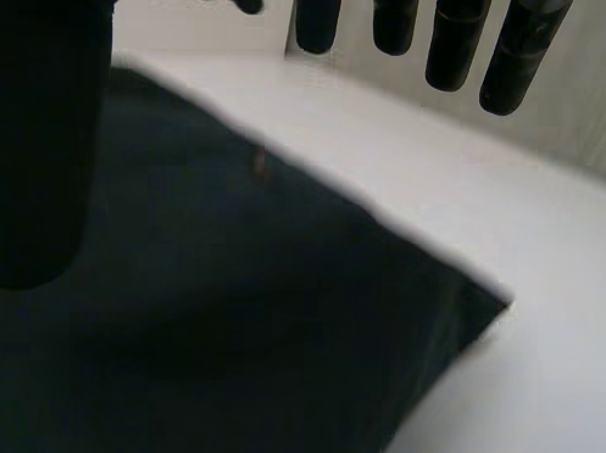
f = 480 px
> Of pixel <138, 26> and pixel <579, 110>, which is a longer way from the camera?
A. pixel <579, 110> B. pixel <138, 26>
B
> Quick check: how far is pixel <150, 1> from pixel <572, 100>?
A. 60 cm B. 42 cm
A
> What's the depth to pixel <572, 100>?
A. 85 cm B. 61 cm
B
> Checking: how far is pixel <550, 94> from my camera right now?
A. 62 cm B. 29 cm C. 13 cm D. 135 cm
A
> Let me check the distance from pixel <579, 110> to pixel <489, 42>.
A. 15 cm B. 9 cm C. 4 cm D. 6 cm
A
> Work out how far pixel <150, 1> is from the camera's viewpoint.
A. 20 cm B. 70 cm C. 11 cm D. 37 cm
B
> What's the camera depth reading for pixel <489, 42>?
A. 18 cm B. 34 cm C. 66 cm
C
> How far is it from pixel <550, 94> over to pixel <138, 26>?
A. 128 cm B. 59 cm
B
